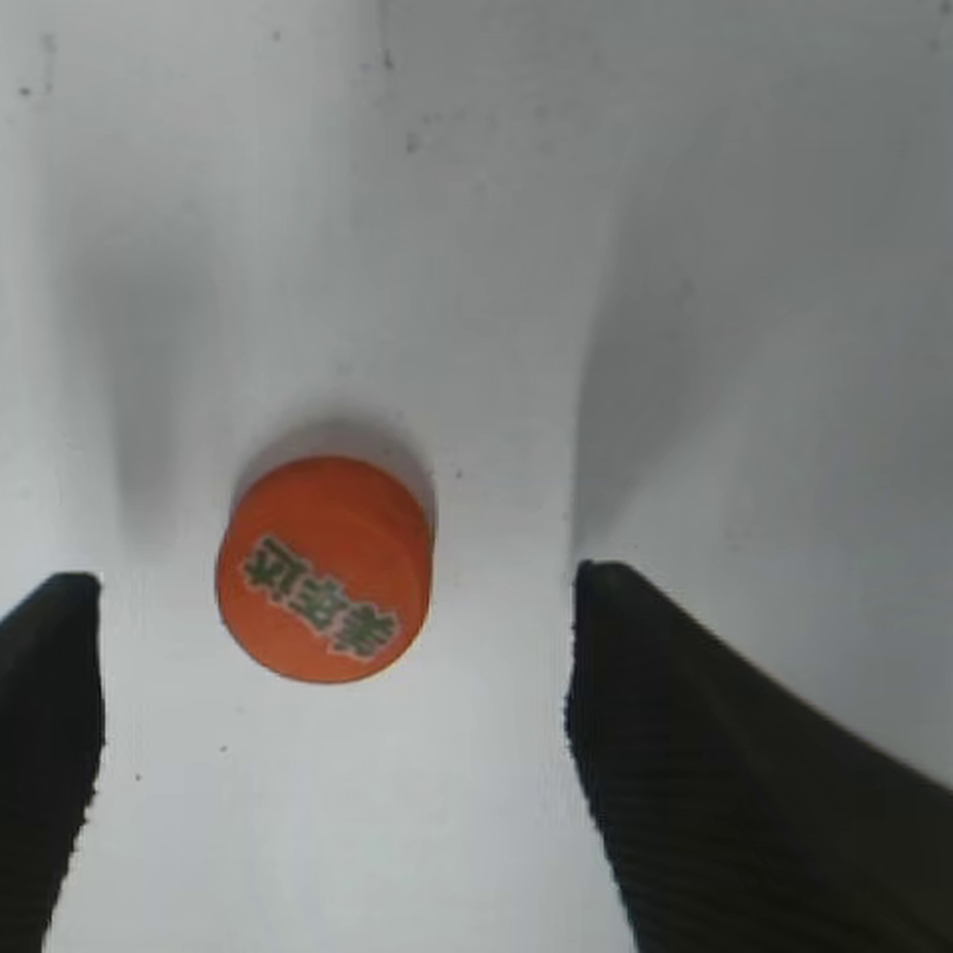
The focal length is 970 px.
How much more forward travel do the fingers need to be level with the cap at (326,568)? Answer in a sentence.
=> Projected onto the approach axis, the distance from the fingertips to the cap at (326,568) comes to 0.7 centimeters.
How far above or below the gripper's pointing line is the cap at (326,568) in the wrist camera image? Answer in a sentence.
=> In end-effector coordinates, the vertical delta from the gripper's pointing axis to the cap at (326,568) is 0.7 centimeters up.
